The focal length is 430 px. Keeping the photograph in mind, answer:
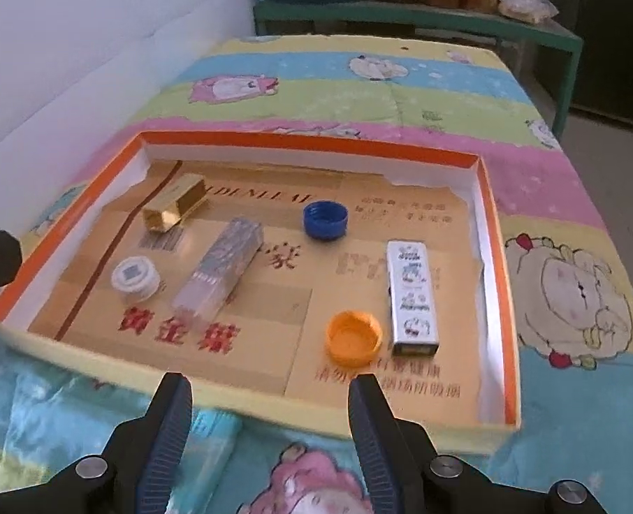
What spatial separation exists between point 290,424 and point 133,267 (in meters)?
0.14

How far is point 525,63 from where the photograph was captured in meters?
1.96

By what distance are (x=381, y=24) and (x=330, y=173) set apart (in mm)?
828

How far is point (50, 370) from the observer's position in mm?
215

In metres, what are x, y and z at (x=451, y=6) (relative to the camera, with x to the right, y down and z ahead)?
(0.346, -0.614, 0.898)

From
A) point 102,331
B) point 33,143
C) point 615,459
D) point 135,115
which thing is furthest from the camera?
point 135,115

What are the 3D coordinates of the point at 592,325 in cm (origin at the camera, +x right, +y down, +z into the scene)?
(18.4, 4.3, 24.0)

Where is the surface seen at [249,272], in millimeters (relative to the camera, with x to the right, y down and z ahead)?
(-42, 10, 268)

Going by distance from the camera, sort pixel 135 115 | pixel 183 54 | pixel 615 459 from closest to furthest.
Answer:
pixel 615 459 < pixel 135 115 < pixel 183 54

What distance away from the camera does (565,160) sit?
39.0 centimetres

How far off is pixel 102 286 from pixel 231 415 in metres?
0.14

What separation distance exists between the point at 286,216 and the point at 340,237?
45mm

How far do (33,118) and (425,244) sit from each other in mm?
354

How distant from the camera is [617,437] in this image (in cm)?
18.4

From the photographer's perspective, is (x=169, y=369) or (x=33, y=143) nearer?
(x=169, y=369)

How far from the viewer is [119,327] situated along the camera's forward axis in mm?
239

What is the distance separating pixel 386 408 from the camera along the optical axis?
101 mm

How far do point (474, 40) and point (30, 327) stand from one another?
67.66 inches

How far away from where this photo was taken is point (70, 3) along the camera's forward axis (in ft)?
1.08

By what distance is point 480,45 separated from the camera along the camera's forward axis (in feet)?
4.78

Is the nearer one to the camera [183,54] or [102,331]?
[102,331]

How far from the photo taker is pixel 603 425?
0.622ft

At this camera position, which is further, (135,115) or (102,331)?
(135,115)
